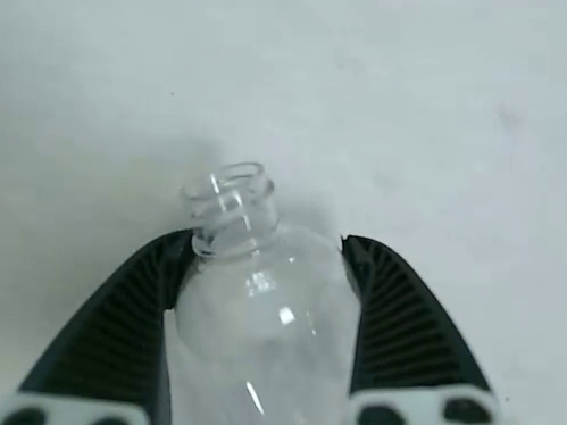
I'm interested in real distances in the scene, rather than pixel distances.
[request] How far do you reckon the spot at pixel (x=267, y=58) is from the spot at pixel (x=75, y=172)?
[reply] 5.5cm
[request] Distance of the spot at pixel (x=423, y=232) from the lens?
[reply] 14.2cm
[request] How far is the spot at pixel (x=169, y=124) from me, looking through this camera?
[reply] 12.5cm
[request] How far away does the spot at pixel (x=385, y=185) sit from the point where this was shot?
[reply] 13.7cm
